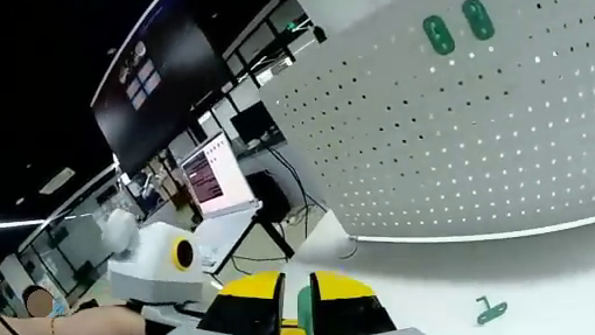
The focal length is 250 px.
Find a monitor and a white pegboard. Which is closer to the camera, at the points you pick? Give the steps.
Monitor: at (217, 185), depth ≈ 78.3 cm
White pegboard: at (501, 126), depth ≈ 21.2 cm
Depths: 21.2 < 78.3
Answer: white pegboard
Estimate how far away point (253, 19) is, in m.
3.697
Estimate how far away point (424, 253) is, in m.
0.366
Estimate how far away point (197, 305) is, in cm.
17.3
